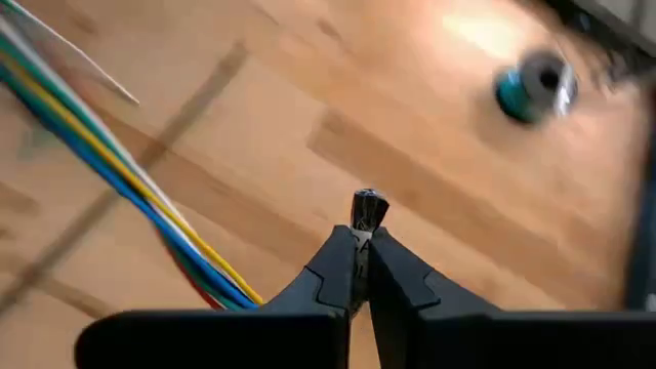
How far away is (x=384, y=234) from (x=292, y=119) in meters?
0.20

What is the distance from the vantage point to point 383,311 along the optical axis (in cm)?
7.8

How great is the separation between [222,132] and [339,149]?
0.10 meters

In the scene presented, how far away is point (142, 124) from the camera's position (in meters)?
0.24

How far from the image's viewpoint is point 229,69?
27.1cm

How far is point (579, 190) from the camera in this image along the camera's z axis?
33.5 centimetres

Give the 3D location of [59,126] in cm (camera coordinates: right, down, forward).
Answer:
(-18.7, -4.1, 22.9)

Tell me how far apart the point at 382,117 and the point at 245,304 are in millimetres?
192

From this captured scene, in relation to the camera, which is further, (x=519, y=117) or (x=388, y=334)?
(x=519, y=117)

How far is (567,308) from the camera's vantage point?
29.5 centimetres

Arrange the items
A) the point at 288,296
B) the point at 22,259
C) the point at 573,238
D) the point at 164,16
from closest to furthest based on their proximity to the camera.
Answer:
the point at 288,296 < the point at 22,259 < the point at 164,16 < the point at 573,238

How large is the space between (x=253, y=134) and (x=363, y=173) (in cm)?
9.5

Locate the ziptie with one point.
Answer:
[367, 208]

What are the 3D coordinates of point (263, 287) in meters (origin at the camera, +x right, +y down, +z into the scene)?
(-0.047, 0.073, 0.237)

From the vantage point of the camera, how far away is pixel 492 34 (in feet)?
1.18

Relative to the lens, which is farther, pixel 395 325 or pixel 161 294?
pixel 161 294

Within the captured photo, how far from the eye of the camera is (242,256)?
0.24 m

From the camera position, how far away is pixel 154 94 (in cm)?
25.0
